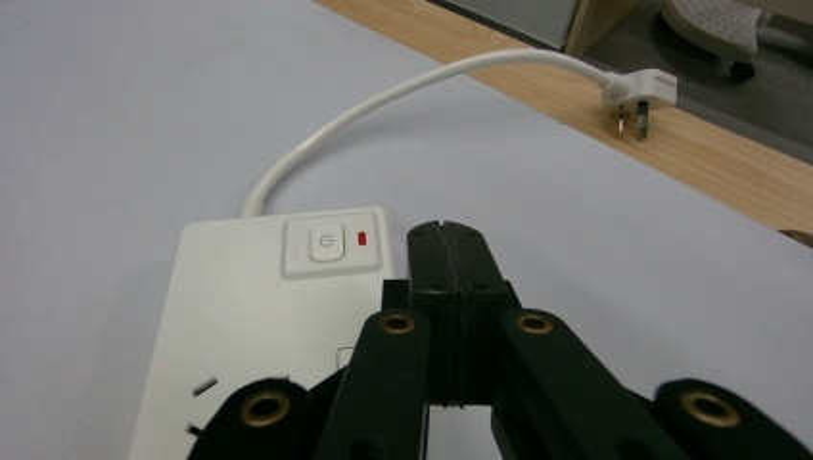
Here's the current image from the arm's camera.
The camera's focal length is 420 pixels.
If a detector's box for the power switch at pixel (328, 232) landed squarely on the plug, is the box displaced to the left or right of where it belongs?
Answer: right
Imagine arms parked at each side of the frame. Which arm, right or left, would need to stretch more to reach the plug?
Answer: left
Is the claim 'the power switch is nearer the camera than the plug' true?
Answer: yes
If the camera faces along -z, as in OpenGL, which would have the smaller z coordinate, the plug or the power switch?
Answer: the plug
